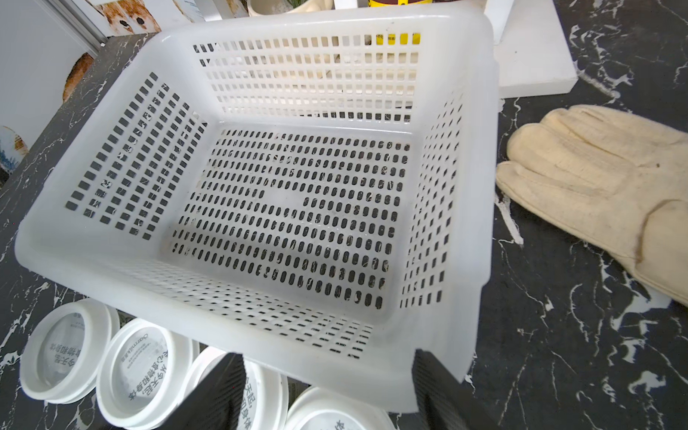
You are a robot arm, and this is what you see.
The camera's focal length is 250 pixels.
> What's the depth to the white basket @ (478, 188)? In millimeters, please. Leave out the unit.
144
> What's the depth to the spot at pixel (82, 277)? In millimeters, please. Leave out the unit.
164
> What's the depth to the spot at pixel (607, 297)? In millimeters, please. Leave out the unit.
206
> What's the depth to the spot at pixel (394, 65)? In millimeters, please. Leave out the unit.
243
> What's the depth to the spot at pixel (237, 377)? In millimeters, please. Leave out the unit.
82
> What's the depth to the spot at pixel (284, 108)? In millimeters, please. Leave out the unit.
310
